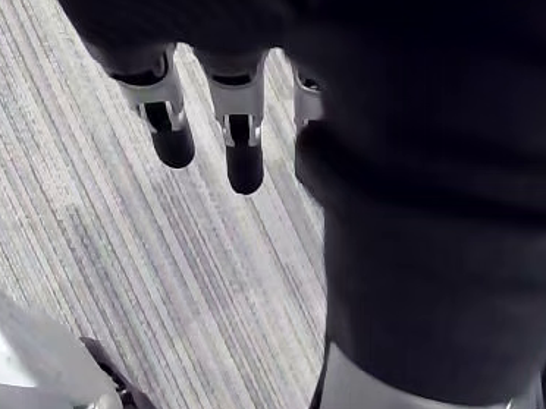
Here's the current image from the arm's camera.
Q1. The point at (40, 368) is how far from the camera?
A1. Roughly 20 cm.

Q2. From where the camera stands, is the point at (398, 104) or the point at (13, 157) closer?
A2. The point at (398, 104).

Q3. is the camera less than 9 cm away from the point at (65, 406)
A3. No.

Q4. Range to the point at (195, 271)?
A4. Roughly 56 cm.

